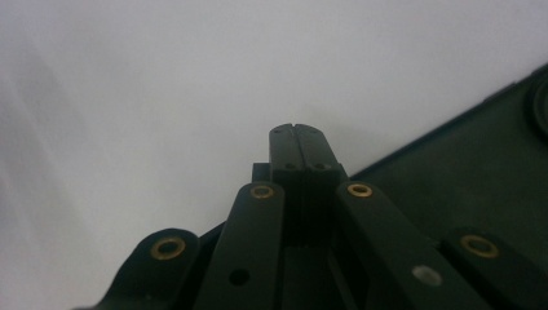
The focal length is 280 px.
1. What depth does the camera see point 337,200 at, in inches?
2.8 inches
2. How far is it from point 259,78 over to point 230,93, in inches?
0.6 inches
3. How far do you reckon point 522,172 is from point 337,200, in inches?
2.3 inches
